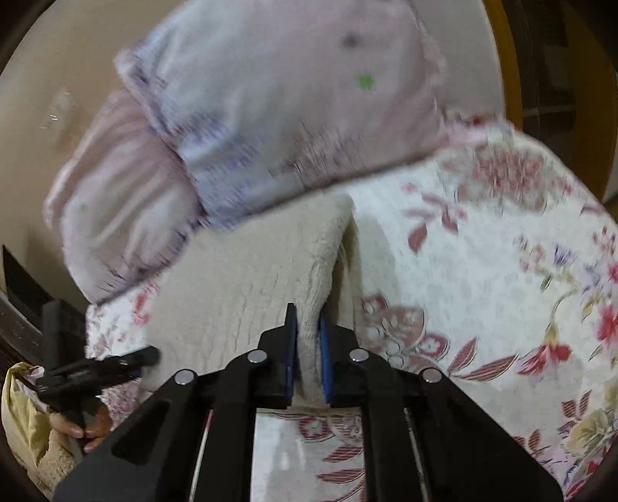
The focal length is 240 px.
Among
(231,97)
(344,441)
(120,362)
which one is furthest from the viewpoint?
(231,97)

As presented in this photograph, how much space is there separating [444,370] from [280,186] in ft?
0.987

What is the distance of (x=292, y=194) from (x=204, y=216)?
6.76 inches

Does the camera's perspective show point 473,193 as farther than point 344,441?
Yes

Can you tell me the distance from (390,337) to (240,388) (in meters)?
0.142

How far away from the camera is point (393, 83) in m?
0.223

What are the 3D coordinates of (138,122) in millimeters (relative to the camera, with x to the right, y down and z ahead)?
(-287, -218, 283)

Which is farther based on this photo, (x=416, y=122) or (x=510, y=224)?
(x=416, y=122)

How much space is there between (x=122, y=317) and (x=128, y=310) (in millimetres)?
28

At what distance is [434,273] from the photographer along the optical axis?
190 millimetres

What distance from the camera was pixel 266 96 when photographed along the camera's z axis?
0.245 meters

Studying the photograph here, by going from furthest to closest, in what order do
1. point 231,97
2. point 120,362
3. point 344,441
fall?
point 231,97 → point 120,362 → point 344,441

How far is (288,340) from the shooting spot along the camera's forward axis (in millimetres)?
92

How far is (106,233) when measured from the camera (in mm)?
334

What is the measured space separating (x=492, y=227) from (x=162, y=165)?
0.472 meters

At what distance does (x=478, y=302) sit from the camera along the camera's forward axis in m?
0.156

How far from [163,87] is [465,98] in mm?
531

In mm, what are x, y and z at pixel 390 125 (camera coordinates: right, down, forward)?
(103, -158, 259)

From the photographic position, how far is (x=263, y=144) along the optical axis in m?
0.290

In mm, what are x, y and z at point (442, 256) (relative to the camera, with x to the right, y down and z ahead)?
(124, 5, 198)

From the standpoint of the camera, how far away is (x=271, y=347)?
8.7 centimetres

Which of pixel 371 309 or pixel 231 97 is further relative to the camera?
pixel 231 97

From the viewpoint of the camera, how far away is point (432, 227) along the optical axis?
223 millimetres
